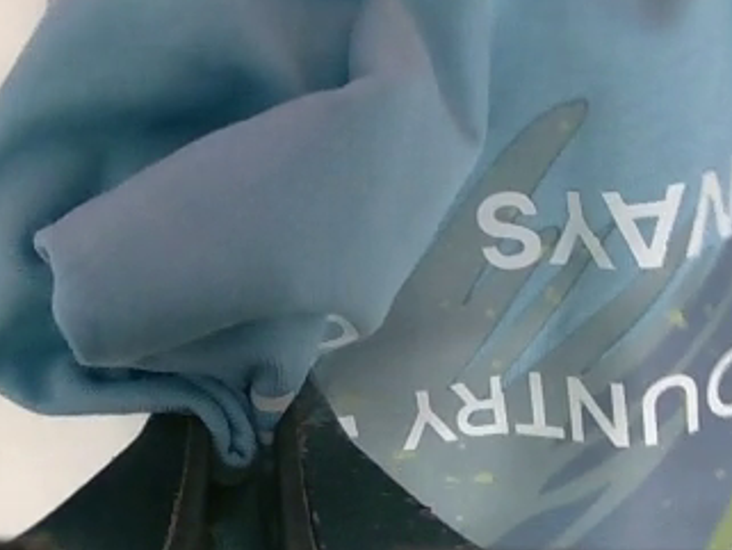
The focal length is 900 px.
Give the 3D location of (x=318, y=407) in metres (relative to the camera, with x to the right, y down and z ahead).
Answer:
(-0.007, 0.018, 0.120)

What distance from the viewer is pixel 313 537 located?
0.08 metres

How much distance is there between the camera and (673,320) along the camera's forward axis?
0.544 feet

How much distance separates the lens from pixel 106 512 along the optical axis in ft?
0.27

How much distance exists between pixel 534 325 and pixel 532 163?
30 millimetres

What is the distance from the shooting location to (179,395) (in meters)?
0.12

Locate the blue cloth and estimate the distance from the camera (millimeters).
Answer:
(438, 154), 135 millimeters

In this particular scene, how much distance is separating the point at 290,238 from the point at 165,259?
0.02 meters

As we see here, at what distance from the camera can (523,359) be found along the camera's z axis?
0.551 ft

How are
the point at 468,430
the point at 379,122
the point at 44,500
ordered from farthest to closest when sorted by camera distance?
the point at 44,500 > the point at 468,430 > the point at 379,122

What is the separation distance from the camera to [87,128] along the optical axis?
12.5 centimetres

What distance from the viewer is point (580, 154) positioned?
0.504ft

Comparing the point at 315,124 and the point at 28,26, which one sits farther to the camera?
the point at 28,26

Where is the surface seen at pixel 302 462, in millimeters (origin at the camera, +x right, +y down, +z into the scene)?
(-7, 21, 100)

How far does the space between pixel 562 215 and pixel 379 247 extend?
41 millimetres

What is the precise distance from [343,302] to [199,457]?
0.128ft

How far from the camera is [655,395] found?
0.17 meters

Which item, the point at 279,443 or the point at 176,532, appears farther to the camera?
the point at 279,443
